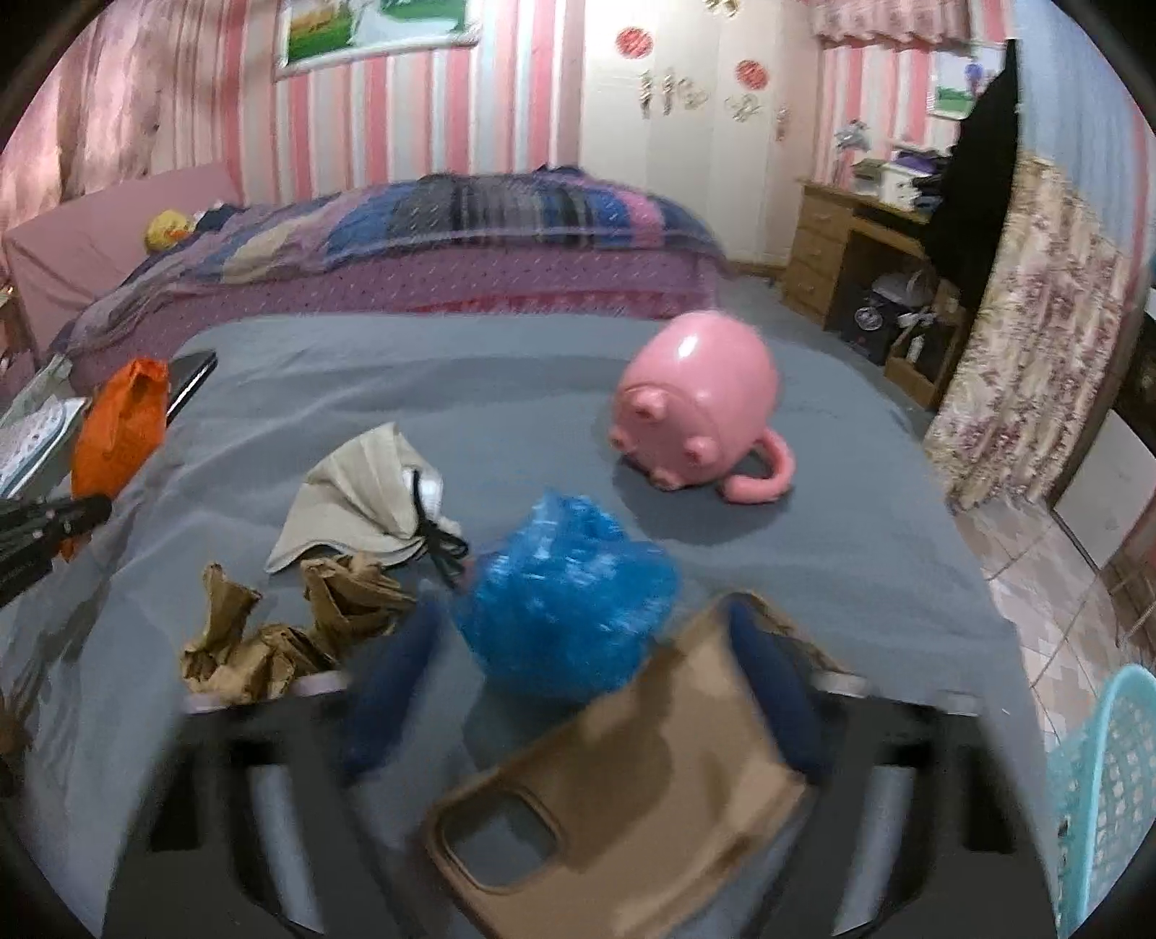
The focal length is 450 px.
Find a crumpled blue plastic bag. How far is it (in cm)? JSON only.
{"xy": [571, 600], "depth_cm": 10.0}
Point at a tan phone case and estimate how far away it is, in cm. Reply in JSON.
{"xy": [629, 802], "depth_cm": 11.0}
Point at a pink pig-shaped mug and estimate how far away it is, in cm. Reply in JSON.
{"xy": [698, 412], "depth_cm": 18.8}
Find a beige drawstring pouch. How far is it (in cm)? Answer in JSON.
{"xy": [369, 499], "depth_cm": 17.6}
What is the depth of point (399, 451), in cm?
19.6
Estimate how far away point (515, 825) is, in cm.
10.3
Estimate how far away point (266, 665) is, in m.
0.11
